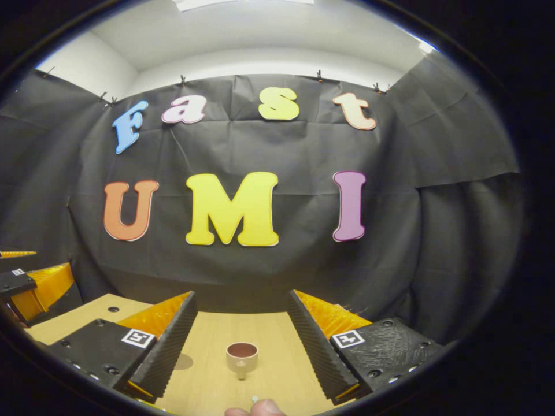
1. distance from camera to pixel [329, 277]?
About 688mm
2. I want to know how far pixel [384, 126] is from the camera.
About 808mm
3. Guess how far pixel [321, 161] is from the lens.
About 751mm
